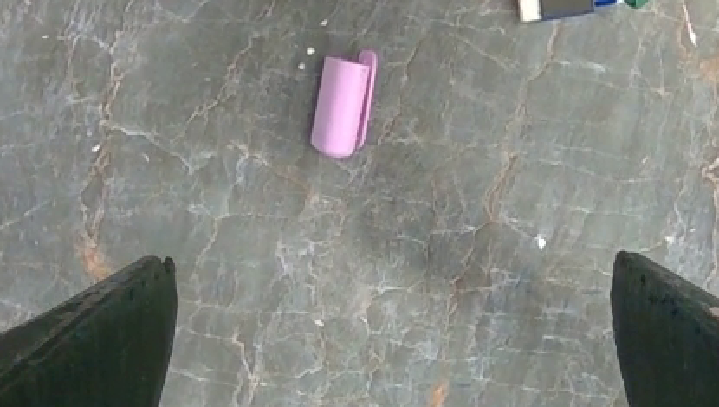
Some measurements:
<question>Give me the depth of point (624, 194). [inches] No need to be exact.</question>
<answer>About 13 inches.</answer>
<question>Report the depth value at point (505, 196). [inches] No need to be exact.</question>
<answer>13 inches from the camera.</answer>
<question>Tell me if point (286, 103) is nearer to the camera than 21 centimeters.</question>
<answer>no</answer>
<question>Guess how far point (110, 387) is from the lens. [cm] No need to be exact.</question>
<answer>Somewhere near 12 centimeters.</answer>
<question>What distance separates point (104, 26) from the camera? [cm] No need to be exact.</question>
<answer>Roughly 32 centimeters.</answer>
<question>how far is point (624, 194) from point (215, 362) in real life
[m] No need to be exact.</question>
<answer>I'd say 0.20 meters.</answer>
